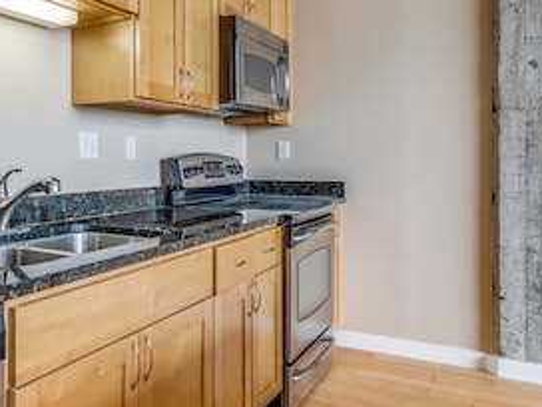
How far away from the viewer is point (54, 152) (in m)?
2.05

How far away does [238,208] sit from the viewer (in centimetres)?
283

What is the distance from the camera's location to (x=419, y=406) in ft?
9.56

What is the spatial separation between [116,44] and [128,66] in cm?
10

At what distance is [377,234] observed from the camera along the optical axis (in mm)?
3567

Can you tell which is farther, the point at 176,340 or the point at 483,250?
the point at 483,250

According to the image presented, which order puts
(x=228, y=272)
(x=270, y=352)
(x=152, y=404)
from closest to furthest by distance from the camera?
(x=152, y=404)
(x=228, y=272)
(x=270, y=352)

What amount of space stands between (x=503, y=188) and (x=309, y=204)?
38.7 inches

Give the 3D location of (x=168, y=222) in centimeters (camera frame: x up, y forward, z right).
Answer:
(-7, 212, -40)

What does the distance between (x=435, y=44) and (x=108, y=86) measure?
204 centimetres

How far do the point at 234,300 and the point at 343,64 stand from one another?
1.95m

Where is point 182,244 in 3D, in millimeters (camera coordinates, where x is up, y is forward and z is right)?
(-120, 1670, -270)

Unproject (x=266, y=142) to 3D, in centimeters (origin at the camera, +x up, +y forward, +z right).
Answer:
(40, 374, -6)

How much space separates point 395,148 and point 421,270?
0.70 meters

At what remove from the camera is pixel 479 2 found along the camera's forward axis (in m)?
3.32

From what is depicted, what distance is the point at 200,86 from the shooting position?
2.50 meters

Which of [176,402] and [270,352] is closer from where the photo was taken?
[176,402]

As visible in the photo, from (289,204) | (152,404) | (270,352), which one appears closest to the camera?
(152,404)

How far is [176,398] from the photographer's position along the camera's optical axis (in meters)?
1.74

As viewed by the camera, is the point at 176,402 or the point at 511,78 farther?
the point at 511,78

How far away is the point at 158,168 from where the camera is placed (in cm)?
277

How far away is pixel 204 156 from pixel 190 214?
72cm

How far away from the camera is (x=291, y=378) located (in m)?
2.65
